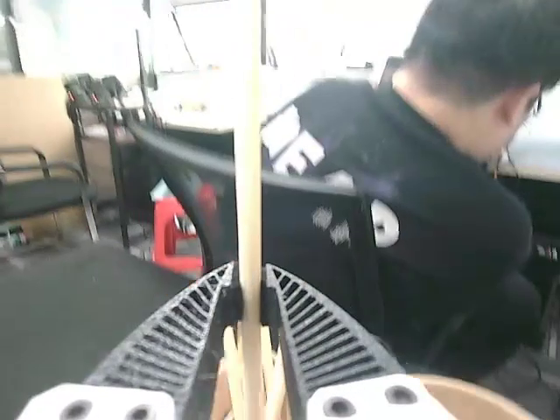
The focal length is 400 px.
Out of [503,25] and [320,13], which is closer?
[503,25]

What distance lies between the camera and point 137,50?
234.7 centimetres

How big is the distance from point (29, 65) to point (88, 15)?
1.467 feet

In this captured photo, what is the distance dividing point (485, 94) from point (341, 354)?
1.373ft

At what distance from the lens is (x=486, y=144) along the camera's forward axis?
18.32 inches

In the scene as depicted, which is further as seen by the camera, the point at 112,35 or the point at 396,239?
the point at 112,35

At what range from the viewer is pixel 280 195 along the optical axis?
45.4 cm

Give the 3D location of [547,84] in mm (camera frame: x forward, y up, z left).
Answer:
(402, 122, -275)

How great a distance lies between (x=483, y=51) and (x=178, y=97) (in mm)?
1955

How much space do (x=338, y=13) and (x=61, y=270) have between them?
1.684 m

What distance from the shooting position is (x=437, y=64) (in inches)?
16.68

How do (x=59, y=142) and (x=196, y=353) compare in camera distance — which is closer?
(x=196, y=353)

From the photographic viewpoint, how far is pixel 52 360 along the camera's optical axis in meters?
0.390

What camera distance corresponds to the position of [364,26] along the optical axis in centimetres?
177.9

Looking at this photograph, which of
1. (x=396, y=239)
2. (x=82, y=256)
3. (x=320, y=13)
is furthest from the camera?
(x=320, y=13)

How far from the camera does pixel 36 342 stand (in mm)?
417

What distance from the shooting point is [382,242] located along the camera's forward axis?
0.460 metres

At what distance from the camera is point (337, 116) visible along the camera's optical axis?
477 mm

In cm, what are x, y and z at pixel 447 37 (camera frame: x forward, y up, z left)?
(40.3, 16.9, -17.4)

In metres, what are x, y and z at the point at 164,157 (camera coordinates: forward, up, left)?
(0.572, 0.068, 0.160)

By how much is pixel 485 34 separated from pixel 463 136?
0.115 meters

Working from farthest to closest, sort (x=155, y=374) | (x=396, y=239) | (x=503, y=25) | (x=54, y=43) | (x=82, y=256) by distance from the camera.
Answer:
(x=54, y=43) > (x=82, y=256) > (x=396, y=239) > (x=503, y=25) > (x=155, y=374)

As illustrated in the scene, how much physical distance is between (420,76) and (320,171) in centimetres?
15.3
